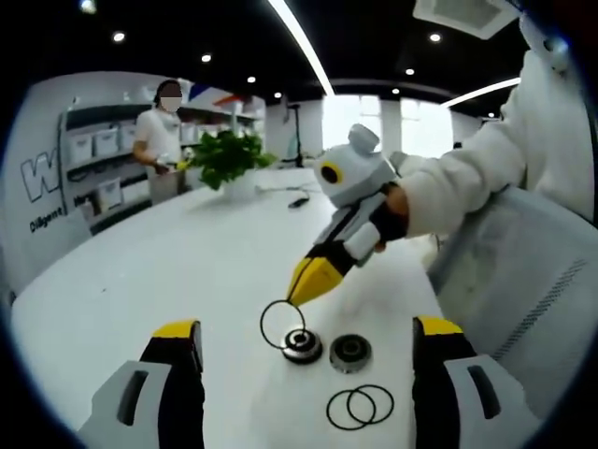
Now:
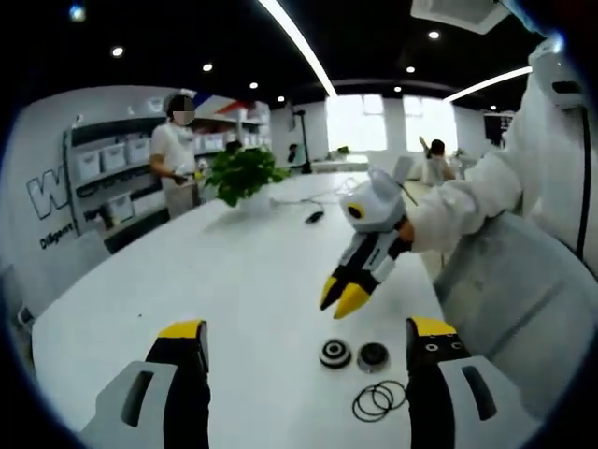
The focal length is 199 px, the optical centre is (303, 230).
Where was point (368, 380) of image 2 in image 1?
[344, 382]
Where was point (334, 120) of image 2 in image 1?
[329, 118]
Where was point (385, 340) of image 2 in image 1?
[367, 335]
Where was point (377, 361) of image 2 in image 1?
[355, 358]
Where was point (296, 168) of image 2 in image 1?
[287, 162]
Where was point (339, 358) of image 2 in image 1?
[307, 351]
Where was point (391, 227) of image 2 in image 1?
[376, 190]
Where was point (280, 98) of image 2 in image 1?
[277, 94]
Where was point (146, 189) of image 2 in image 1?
[136, 177]
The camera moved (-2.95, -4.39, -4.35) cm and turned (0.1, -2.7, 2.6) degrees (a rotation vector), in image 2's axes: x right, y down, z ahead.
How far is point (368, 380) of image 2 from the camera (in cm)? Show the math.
Same point in image 1: (344, 382)
Lens distortion: too large to triangulate
Depth by eye ≈ 18.9 cm
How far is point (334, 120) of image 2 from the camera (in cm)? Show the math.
Same point in image 1: (329, 118)
Lens distortion: too large to triangulate
Depth by eye ≈ 451.8 cm
